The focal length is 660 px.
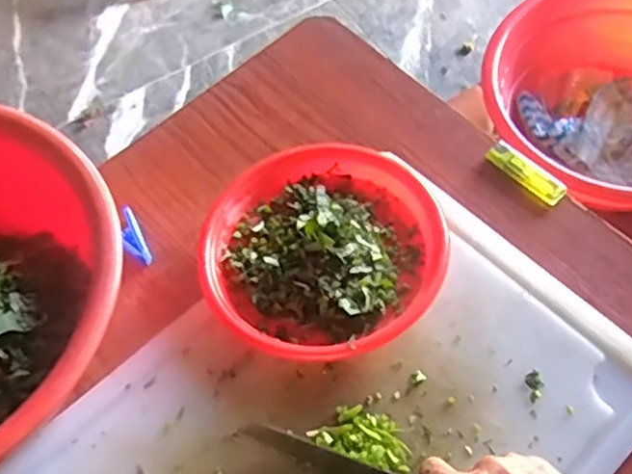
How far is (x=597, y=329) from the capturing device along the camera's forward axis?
52.4 centimetres

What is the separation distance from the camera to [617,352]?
51.4 centimetres

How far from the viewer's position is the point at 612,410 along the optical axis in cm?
48.6

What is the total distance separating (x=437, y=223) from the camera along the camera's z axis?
56.8 centimetres

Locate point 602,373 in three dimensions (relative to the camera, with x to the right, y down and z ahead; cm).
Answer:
(23.5, 11.1, 50.6)

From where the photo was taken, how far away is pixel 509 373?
1.671 feet

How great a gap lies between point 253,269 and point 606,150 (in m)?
0.465

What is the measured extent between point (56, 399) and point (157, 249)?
203mm

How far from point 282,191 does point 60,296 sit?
0.666 feet

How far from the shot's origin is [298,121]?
0.683 metres

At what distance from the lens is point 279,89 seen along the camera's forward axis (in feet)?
2.313

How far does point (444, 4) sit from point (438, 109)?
97.7cm

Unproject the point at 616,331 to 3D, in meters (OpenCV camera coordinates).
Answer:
(0.251, 0.079, 0.520)

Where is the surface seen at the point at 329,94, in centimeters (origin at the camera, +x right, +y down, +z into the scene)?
(1.7, -13.8, 69.0)

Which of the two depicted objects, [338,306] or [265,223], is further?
[265,223]

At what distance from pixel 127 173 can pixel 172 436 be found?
0.271m

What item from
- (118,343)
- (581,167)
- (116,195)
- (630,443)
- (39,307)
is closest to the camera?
(630,443)

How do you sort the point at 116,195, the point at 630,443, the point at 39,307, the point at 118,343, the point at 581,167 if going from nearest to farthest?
1. the point at 630,443
2. the point at 39,307
3. the point at 118,343
4. the point at 116,195
5. the point at 581,167

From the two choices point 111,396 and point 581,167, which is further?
point 581,167

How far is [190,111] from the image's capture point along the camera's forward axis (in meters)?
0.699

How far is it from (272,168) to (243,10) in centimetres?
102.7

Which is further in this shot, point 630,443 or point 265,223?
point 265,223

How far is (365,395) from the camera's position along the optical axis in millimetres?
508
